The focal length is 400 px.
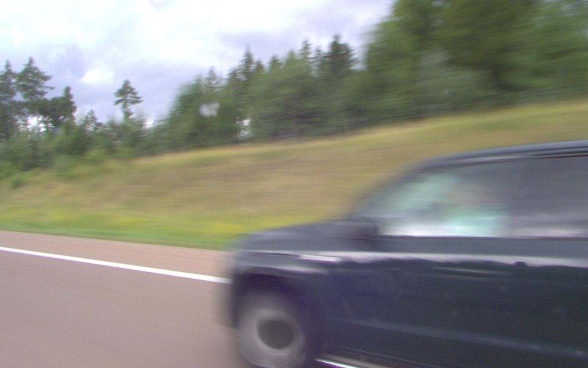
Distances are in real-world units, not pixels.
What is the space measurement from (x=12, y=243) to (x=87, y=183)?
16528 mm

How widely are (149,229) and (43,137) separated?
40938 millimetres

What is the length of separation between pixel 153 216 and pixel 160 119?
2772 centimetres

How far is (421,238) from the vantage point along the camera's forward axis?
2635mm

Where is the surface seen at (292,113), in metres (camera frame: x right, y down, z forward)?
(-0.06, -5.66, 33.64)

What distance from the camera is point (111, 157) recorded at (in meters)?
35.6

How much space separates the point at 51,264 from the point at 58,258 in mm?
773

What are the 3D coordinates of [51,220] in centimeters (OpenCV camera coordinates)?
(-1245, 179, 2098)

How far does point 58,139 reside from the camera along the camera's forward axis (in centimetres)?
4603

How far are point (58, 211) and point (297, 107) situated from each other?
18781 millimetres

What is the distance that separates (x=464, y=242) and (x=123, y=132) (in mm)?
46564

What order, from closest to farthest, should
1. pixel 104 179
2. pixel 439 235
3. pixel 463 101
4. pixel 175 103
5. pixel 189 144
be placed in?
pixel 439 235, pixel 463 101, pixel 104 179, pixel 189 144, pixel 175 103

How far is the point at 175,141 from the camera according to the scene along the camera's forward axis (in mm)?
37812

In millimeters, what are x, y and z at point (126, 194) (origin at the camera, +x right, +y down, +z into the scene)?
(-9887, 614, 24038)

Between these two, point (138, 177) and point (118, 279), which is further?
point (138, 177)

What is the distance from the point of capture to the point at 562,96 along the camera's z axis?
23.7 metres

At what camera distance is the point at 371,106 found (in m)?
28.5

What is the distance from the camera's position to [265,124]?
32.7 m

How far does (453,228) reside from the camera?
9.01 feet

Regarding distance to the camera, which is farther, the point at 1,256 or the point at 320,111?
the point at 320,111

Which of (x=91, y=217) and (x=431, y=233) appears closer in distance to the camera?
(x=431, y=233)

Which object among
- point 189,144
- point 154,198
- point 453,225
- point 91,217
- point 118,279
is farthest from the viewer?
point 189,144

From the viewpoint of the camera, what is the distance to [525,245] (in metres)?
2.10
